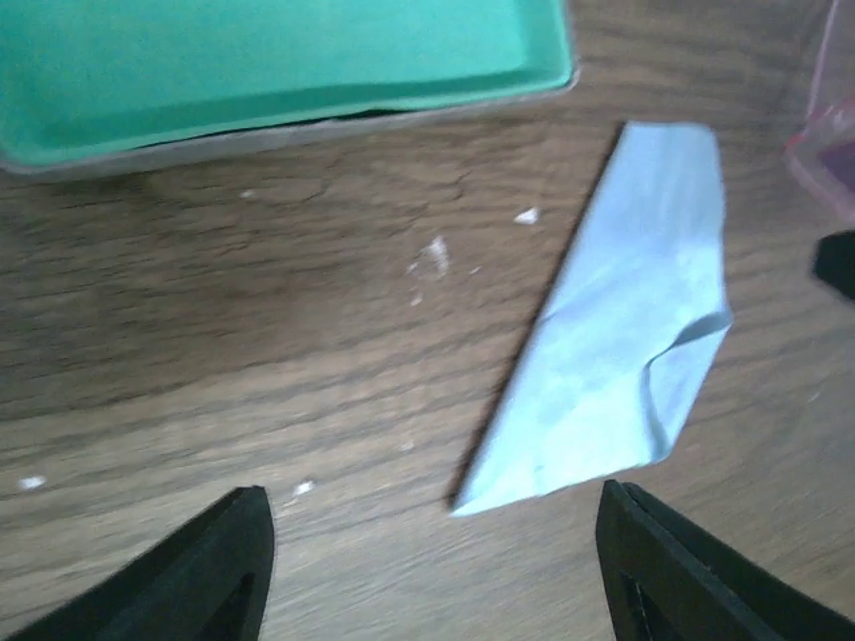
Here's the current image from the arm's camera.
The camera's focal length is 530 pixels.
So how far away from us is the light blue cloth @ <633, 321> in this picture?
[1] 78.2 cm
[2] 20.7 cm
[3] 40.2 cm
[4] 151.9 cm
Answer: 2
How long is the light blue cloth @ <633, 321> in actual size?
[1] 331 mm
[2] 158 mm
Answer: 2
